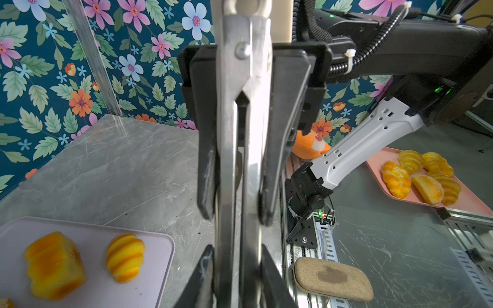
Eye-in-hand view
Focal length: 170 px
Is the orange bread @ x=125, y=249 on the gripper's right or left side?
left
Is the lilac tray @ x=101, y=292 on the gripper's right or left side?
left
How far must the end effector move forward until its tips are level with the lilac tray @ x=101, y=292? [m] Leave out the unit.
0.126
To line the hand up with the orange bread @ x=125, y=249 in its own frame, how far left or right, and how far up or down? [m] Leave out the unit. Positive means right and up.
[-0.220, -0.226]
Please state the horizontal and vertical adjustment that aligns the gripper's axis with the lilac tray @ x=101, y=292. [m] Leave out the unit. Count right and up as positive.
[-0.256, -0.280]
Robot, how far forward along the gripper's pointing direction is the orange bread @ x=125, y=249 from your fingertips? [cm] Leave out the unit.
17.2
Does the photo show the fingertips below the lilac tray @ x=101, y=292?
no
